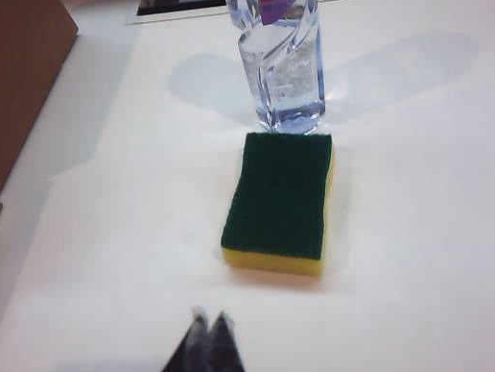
<question>Any idea how wide the sponge is?</question>
<answer>67 mm</answer>
<question>How big is the sponge along its longest side?</question>
<answer>104 mm</answer>
<question>In three-dimensional space, how far apart are the sponge at pixel (280, 200) and the bottle at pixel (272, 16)?</question>
<answer>125 mm</answer>
